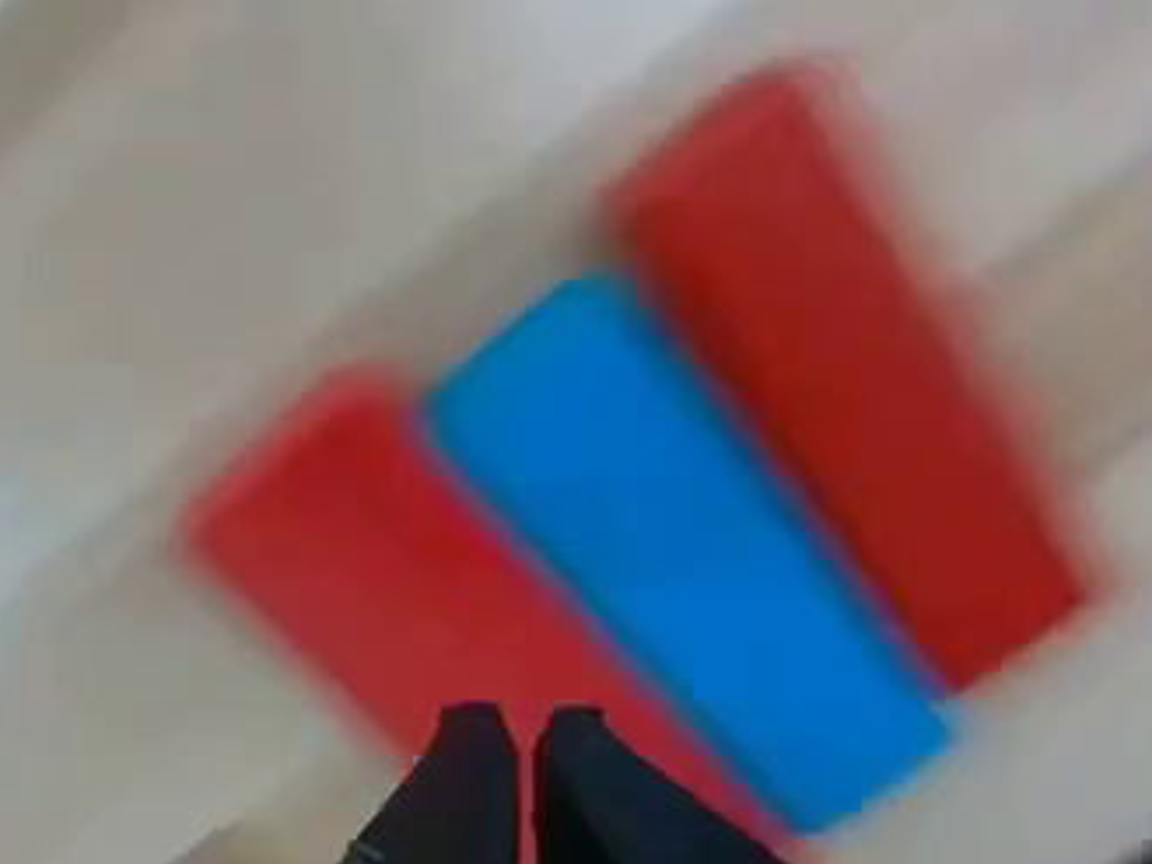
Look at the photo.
Looking through the camera, how would the blue block at (590,435) have to move, left/right, up/down and forward/back, to end up at the red block at (768,260)? Measure in millimeters. Roughly is fine. Count left and up and forward as positive. Answer: -18, 18, -3
Is the width of the blue block at (590,435) too great for fingers that open to 50 millimetres? Write 1 for yes and 0 for no. Answer: 0
Is the red block at (768,260) thinner than 50 millimetres in width? Write 1 for yes and 0 for no. Answer: 1
